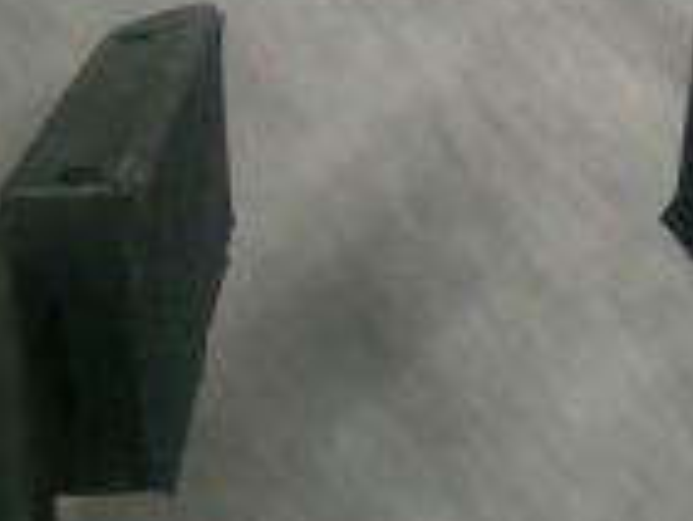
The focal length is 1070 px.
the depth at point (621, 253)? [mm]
147 millimeters.
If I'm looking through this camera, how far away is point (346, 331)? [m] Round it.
0.14 meters.
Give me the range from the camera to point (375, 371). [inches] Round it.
6 inches.
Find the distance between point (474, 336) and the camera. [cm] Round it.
14 centimeters.
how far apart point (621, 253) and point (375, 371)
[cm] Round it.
4 centimeters.
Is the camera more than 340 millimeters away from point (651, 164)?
No.
